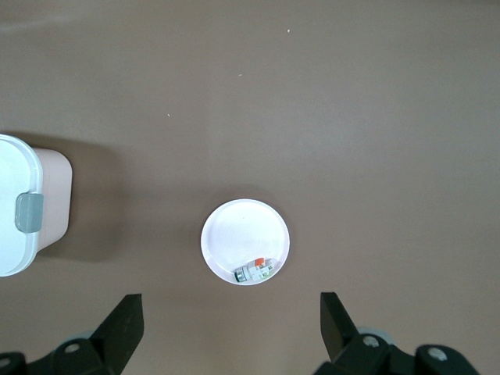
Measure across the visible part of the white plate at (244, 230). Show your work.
Real span ≈ 18.6 cm
Opposite edges: (201, 242), (289, 242)
Span in the image = 289 - 201 = 88 px
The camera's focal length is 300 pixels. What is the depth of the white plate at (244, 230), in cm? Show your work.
Distance = focal length * real span / span in the image = 300 * 18.6 / 88 = 63.4 cm
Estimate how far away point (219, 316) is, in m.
0.666
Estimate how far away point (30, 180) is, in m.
0.484
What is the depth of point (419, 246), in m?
0.644
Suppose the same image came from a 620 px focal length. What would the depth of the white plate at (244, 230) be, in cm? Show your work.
Distance = focal length * real span / span in the image = 620 * 18.6 / 88 = 131.0 cm
